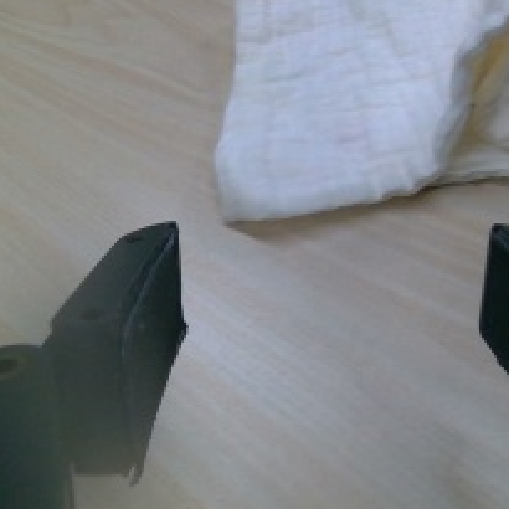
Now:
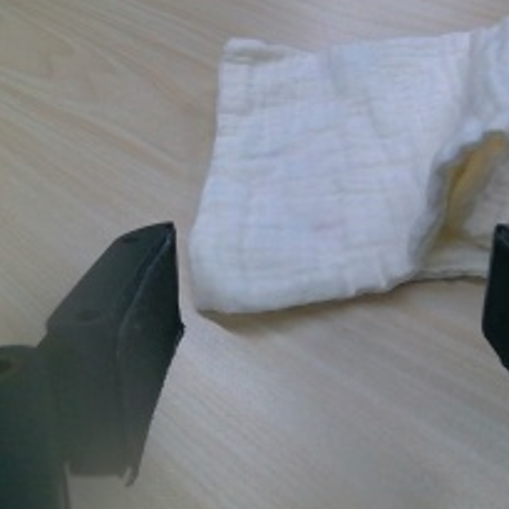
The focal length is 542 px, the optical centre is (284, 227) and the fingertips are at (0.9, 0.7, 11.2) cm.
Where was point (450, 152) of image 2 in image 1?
[474, 41]
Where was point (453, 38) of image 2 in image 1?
out of view
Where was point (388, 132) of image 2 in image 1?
[408, 51]
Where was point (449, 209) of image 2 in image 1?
[474, 107]
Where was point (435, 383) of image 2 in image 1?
[466, 276]
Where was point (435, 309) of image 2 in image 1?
[463, 210]
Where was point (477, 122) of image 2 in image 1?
[500, 13]
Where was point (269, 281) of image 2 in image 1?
[296, 188]
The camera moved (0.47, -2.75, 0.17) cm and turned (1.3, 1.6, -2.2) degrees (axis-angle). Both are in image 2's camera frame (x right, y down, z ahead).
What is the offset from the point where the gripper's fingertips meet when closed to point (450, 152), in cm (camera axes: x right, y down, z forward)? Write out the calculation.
Match in image 1: (474, 41)
Lens distortion: small
Corrected for the turn = (474, 41) rotated by (-1.3, -1.6, 2.2) degrees = (462, 63)
Shift in y = 63 - 152 = -89 px
Pixels from centre = 63 - 227 = -164 px
Depth = (focal length * move down - pixels from centre * move ahead) / shift = (542 * (-2.75) - (-164) * 0.17) / (-89) = (-1490.5 - (-27.88)) / (-89) = -1462.62 / (-89) = 16.4 cm
Right of the camera = (x - centre x) * depth / focal length = (450 - 284) * 16.4 / 542 = 5.0 cm
Down from the camera = (y - centre y) * depth / focal length = (152 - 227) * 16.4 / 542 = -2.3 cm
From the fingertips = (right, down, depth) - fingertips = (5.0, -2.3, 16.4) - (0.9, 0.7, 11.2) = (4.1, -3.0, 5.2) cm
Between the fingers? no
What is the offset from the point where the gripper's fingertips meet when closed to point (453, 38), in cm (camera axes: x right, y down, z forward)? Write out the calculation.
Match in image 1: out of view, so can't triangulate
Depth ≈ 26.6 cm
Right of the camera = (x - centre x) * depth / focal length = (453 - 284) * 26.6 / 542 = 8.3 cm
Down from the camera = (y - centre y) * depth / focal length = (38 - 227) * 26.6 / 542 = -9.3 cm
From the fingertips = (right, down, depth) - fingertips = (8.3, -9.3, 26.6) - (0.9, 0.7, 11.2) = (7.4, -10.0, 15.4) cm
Between the fingers? no
